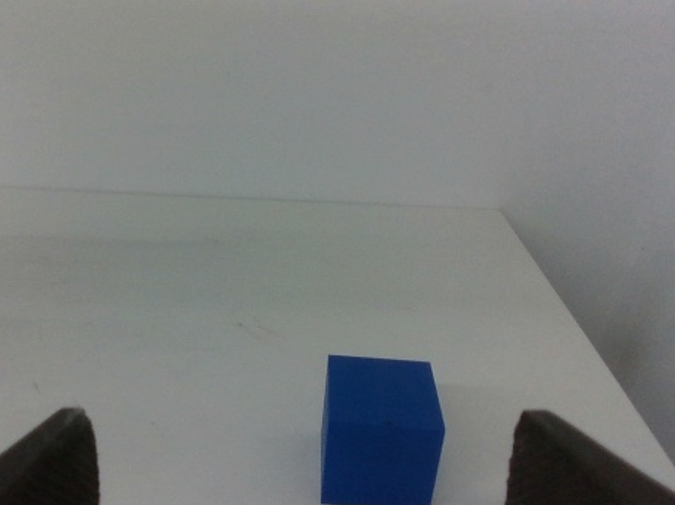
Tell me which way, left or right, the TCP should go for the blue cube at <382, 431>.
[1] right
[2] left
1
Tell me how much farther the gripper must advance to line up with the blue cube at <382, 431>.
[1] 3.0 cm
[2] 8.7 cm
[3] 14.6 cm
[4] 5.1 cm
3
